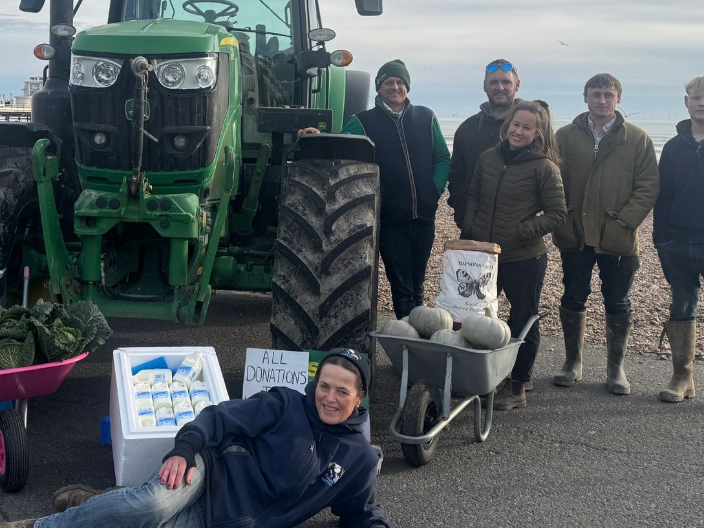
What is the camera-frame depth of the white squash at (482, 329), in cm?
482.8
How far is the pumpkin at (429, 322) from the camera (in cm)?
499.6
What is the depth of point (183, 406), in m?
4.445
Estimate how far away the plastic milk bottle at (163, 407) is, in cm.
436.7
